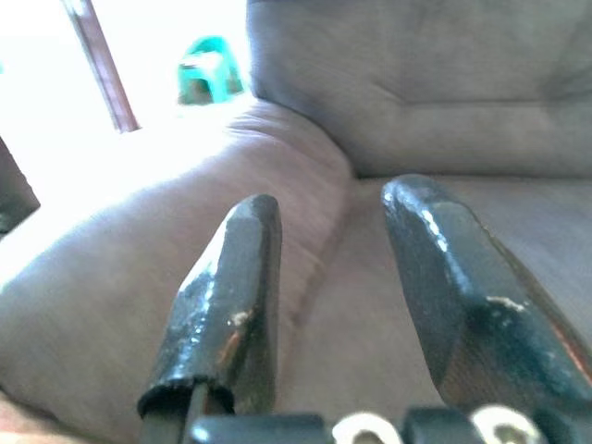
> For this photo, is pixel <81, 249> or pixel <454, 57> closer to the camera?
pixel <81, 249>
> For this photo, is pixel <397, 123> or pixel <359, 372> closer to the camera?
pixel <359, 372>
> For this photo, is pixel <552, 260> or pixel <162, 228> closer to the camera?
pixel <162, 228>
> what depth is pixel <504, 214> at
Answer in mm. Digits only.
497
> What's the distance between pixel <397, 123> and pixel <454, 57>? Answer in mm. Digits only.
131
